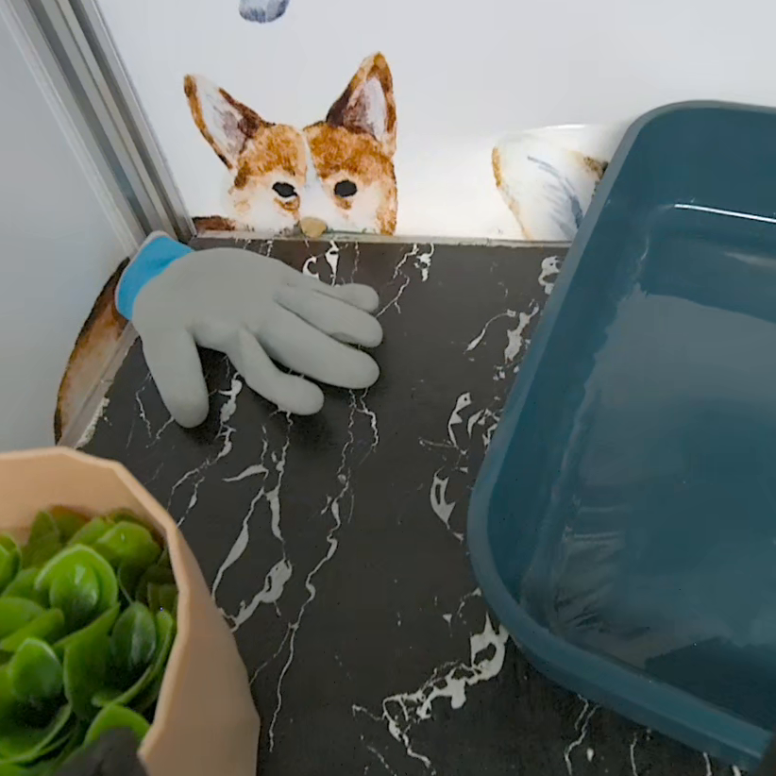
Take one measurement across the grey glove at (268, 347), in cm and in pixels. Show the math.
Real size ≈ 15.1 cm
Endpoints: (134, 324), (377, 366)
Size in pixels = sqrt((377 - 134)^2 + (366 - 324)^2) = 247 px
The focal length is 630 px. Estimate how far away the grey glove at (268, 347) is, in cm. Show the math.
Distance from the camera = focal length * real size / size in pixels = 630 * 15.1 / 247 = 38.5 cm
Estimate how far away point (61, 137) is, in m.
0.398
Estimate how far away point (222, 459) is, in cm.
34.8
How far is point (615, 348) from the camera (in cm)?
37.1
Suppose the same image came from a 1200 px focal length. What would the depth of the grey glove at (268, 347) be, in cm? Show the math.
Distance from the camera = focal length * real size / size in pixels = 1200 * 15.1 / 247 = 73.4 cm
